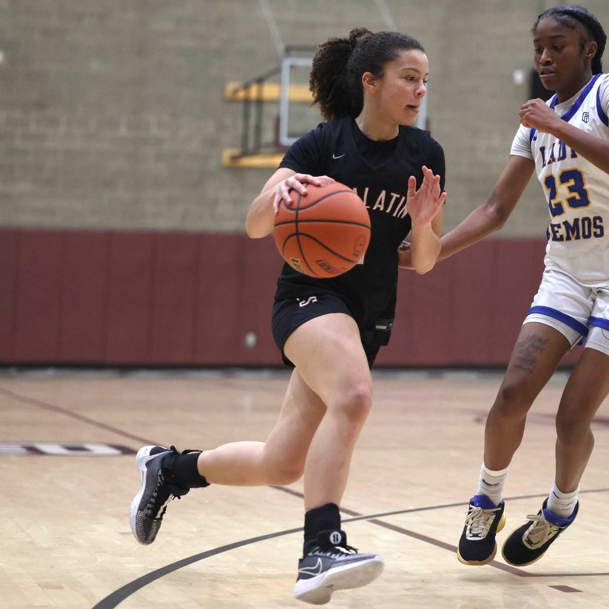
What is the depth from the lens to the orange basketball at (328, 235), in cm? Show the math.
Edge pixels: (330, 180), (330, 277)
Physical span across the view: about 28.5 cm
Apparent span = 277 - 180 = 97 px
Focal length: about 2070 px
Depth = focal length * physical span / apparent span = 2070 * 28.5 / 97 = 608.2 cm
